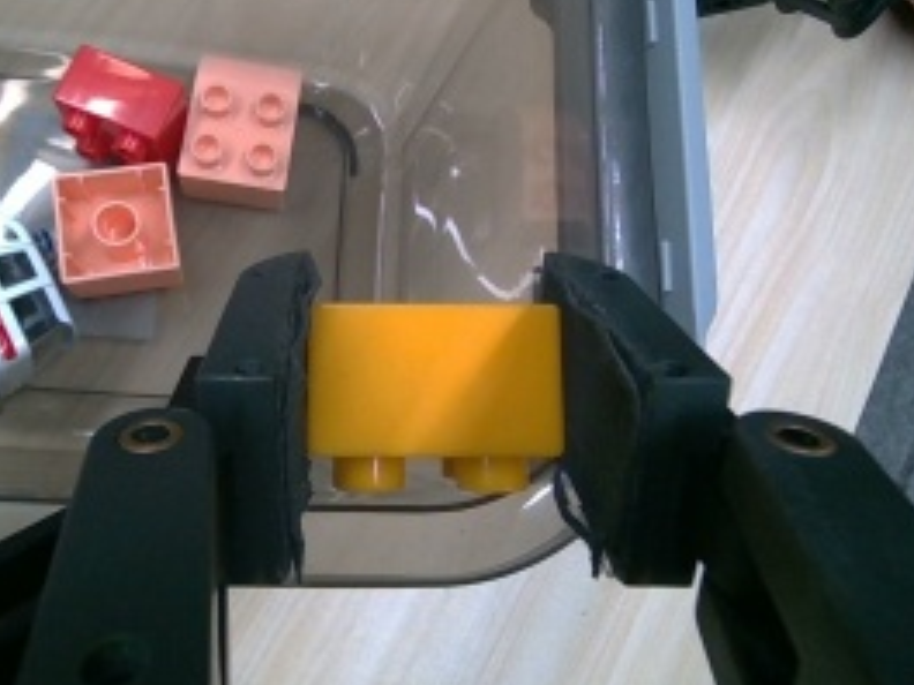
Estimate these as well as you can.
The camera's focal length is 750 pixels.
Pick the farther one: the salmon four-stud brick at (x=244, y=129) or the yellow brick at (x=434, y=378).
the salmon four-stud brick
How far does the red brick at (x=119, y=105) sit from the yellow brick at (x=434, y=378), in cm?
15.1 centimeters
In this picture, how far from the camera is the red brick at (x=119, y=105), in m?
0.210 meters
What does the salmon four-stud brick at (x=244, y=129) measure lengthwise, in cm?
4.4 centimeters
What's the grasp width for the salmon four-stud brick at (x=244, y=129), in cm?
3.1 centimeters
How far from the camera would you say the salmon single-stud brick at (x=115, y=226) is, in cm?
21.2 centimeters
